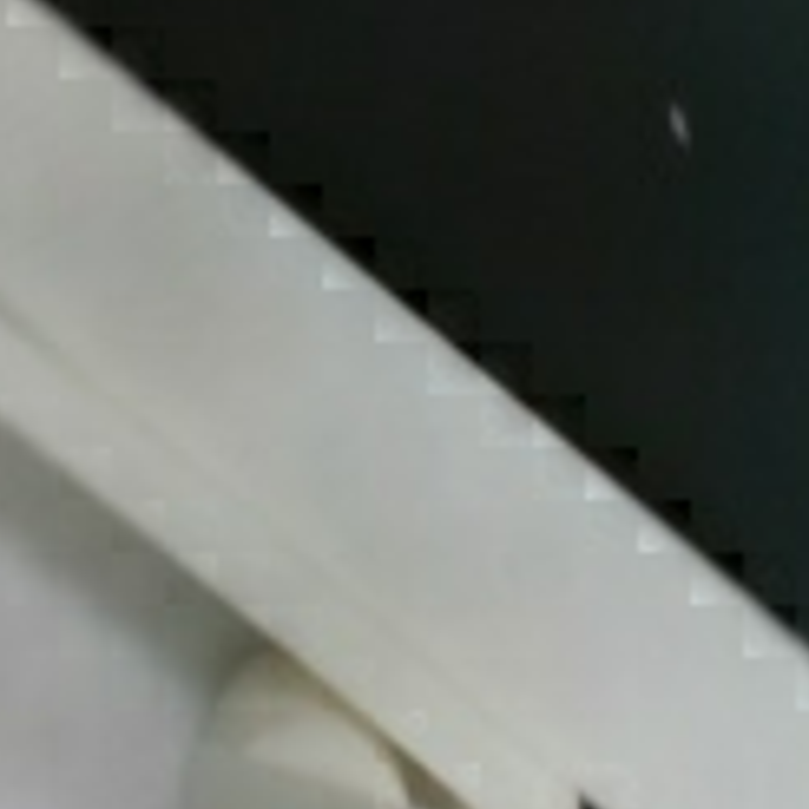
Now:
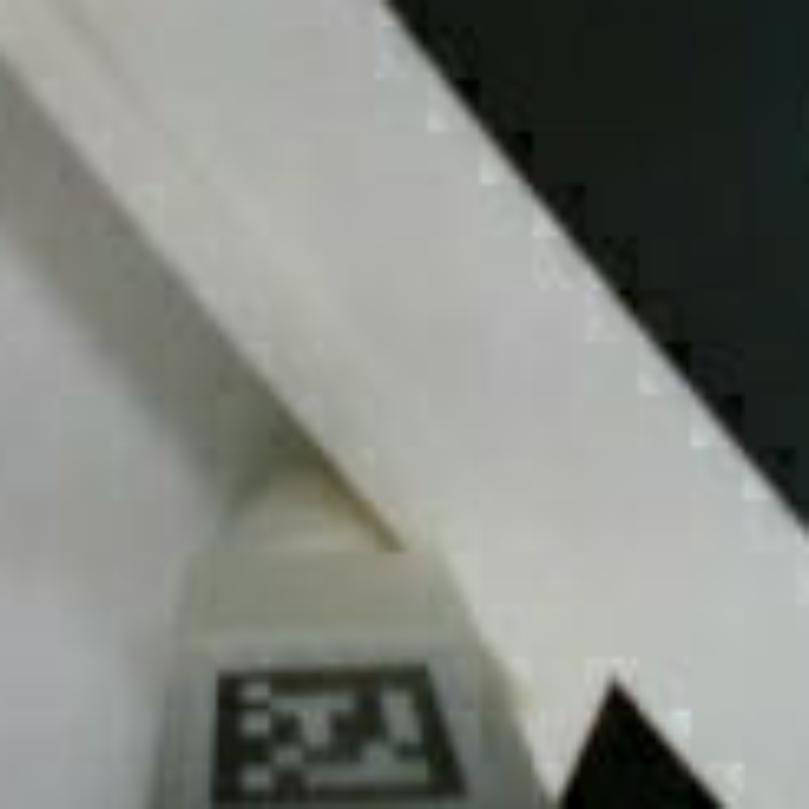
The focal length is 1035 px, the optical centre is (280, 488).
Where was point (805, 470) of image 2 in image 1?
[718, 488]
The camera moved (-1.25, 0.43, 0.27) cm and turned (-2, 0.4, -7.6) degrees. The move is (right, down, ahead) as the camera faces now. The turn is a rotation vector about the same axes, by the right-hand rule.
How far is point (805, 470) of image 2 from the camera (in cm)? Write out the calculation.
In image 1: (718, 488)
Lens distortion: small
With the camera's turn undone = (718, 488) rotated by (2, -0.4, 7.6) degrees = (708, 509)
Parallax in x = 708 - 805 = -97 px
Pixels from centre = 708 - 280 = 428 px
Depth = (focal length · move right - pixels from centre · move ahead) / parallax = (1035 · (-1.25) - 428 · 0.27) / (-97) = (-1293.75 - 115.56) / (-97) = -1409.31 / (-97) = 14.5 cm
